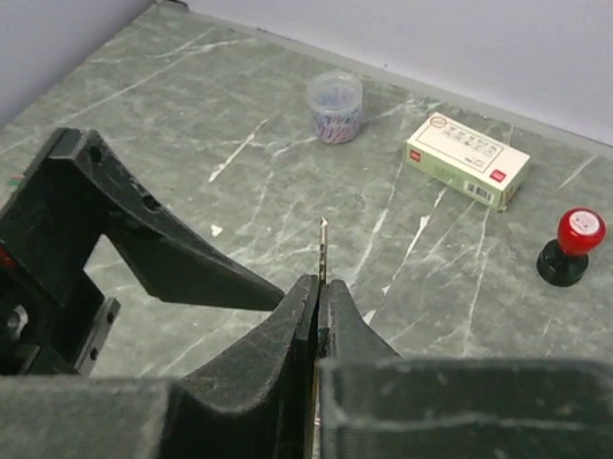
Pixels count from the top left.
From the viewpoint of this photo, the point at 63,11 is 69.8 cm away.
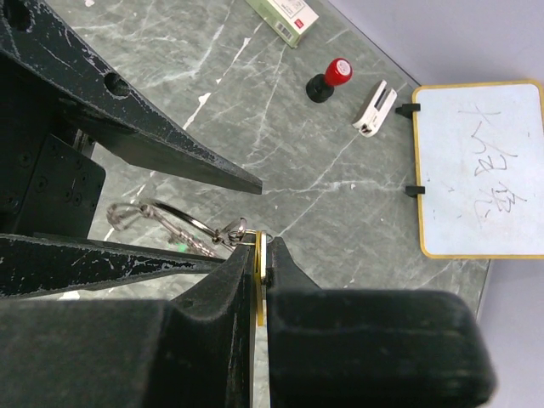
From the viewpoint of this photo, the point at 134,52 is 42.5 cm away.
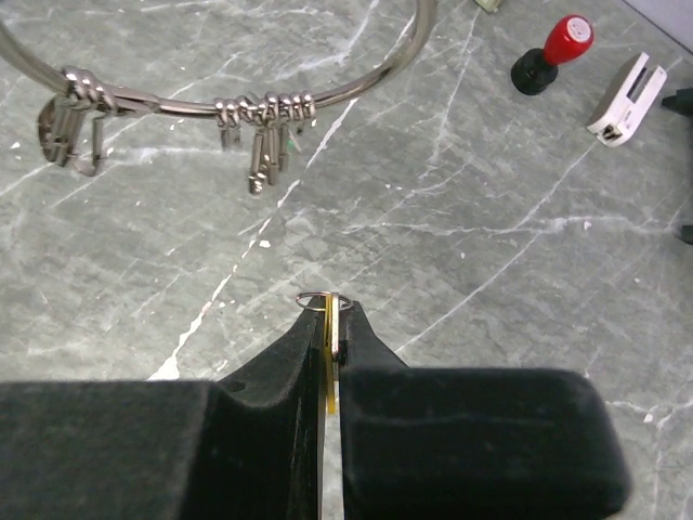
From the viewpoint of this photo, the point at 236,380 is 8.3 cm away.
